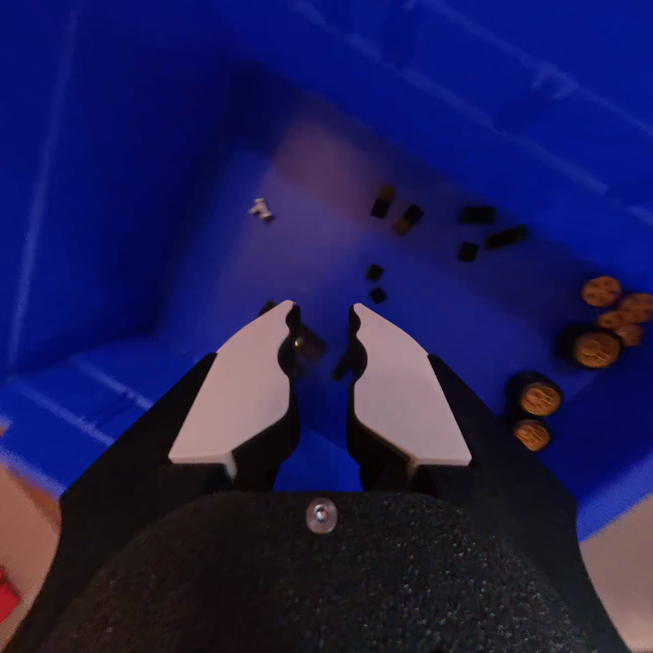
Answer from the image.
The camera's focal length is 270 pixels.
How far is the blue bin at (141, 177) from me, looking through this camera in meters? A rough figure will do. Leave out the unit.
0.14
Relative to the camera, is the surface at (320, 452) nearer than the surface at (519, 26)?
no
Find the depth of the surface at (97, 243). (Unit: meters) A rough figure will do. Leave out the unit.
0.14
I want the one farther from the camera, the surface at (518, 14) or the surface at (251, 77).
surface at (251, 77)
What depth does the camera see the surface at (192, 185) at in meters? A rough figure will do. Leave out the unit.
0.17
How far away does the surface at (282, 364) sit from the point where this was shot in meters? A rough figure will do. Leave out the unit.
0.10
